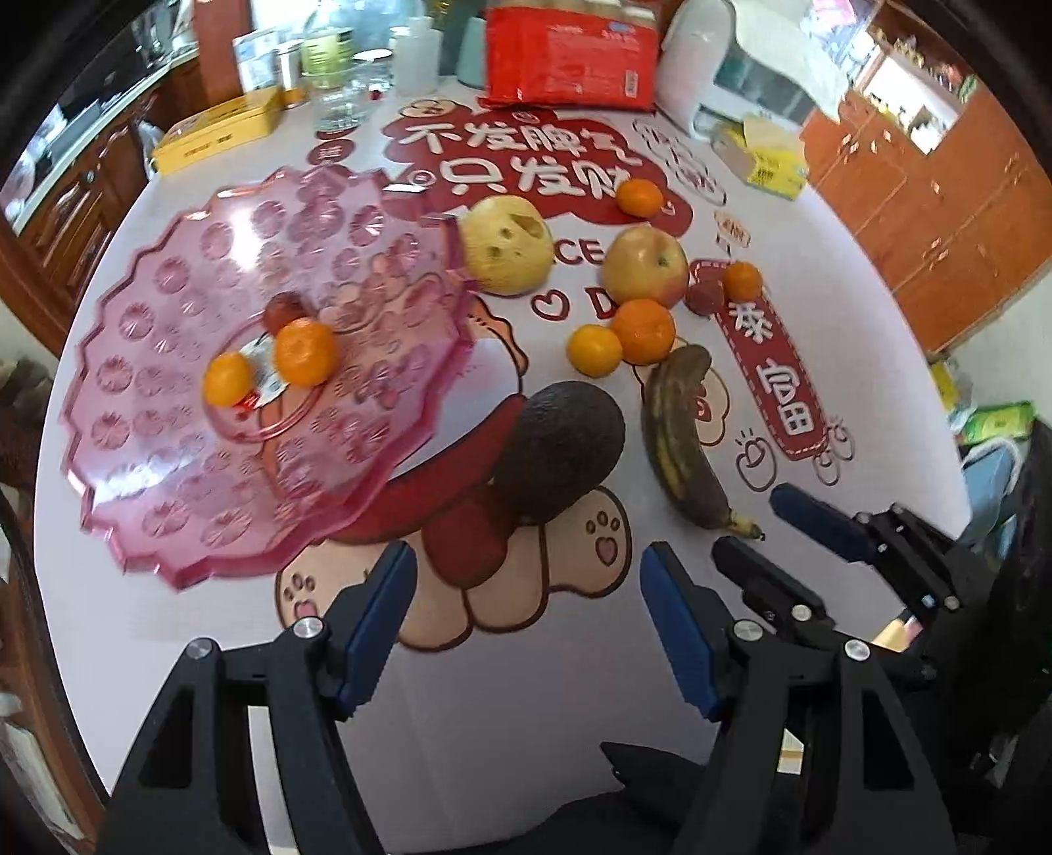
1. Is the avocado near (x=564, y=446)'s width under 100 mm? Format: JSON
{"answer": true}
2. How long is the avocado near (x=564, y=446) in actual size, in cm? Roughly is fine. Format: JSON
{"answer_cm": 8}
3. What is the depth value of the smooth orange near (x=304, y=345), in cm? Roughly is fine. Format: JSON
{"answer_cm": 20}
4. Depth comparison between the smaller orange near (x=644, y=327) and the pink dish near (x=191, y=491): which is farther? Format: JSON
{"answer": "smaller orange"}
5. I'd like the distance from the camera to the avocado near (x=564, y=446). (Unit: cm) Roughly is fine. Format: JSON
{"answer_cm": 19}
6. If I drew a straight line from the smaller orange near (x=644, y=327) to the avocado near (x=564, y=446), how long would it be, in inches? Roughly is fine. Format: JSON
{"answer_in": 4}
